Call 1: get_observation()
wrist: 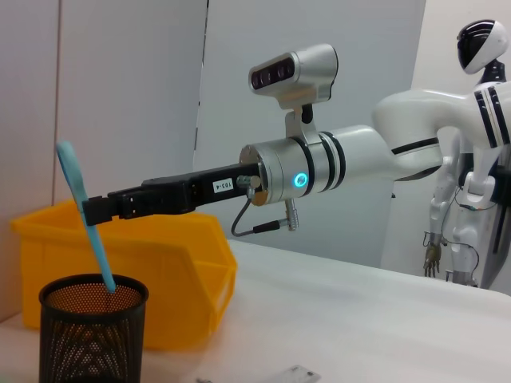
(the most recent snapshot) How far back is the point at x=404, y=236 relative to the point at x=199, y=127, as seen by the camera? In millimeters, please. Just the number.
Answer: 1655
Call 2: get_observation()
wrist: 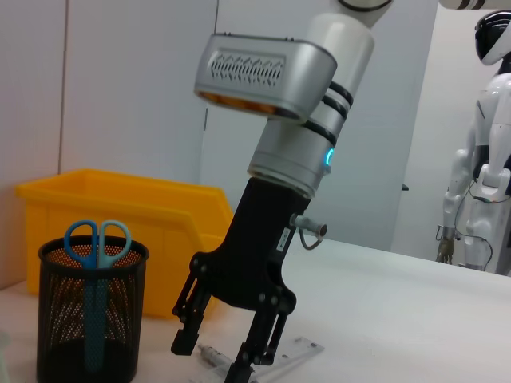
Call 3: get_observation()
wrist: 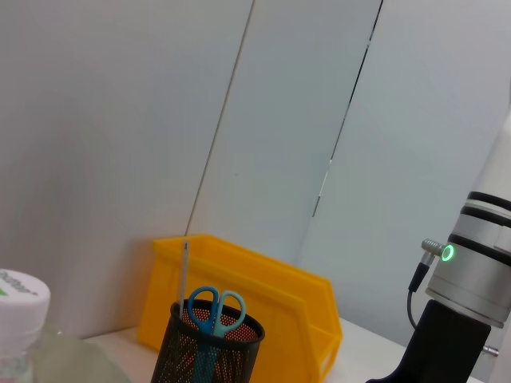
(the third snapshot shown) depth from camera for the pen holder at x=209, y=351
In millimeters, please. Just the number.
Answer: 372
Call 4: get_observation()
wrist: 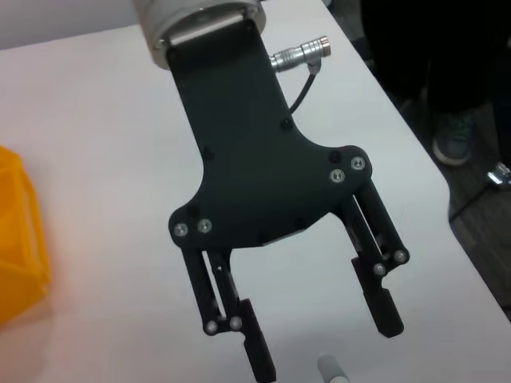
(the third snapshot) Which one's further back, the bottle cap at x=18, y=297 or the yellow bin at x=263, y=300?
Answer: yellow bin
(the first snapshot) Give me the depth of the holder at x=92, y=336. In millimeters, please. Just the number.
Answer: 356
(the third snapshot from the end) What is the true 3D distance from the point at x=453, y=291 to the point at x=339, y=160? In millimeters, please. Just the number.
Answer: 328
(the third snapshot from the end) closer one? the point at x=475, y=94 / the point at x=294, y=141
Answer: point at x=294, y=141
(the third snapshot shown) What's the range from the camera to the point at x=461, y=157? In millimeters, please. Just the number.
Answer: 881
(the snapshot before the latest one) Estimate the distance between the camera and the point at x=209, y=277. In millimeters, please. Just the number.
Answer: 516
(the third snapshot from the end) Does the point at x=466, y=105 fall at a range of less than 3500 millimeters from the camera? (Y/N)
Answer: Y.
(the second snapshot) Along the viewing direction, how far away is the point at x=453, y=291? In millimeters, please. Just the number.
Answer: 693
